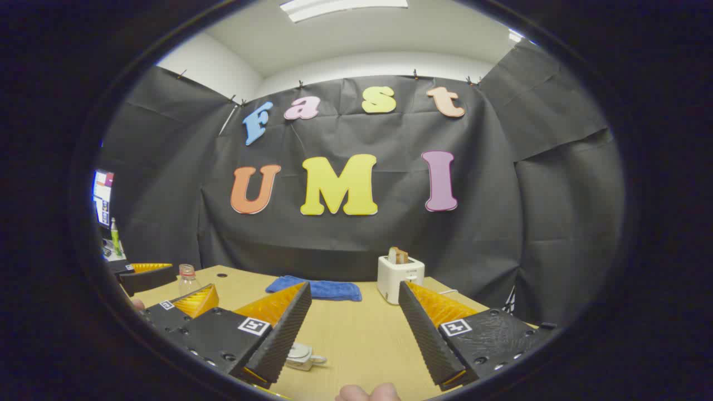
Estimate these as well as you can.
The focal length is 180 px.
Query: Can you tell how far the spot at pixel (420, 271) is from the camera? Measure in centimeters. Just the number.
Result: 51.0
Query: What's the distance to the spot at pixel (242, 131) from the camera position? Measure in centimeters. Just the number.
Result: 91.8
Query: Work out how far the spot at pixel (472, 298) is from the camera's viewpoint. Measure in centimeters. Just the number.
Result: 61.5
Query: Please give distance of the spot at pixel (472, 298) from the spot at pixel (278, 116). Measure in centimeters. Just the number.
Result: 160.6
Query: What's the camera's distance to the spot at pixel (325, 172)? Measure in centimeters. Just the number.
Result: 81.5
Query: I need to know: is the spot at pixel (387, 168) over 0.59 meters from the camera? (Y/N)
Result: Y
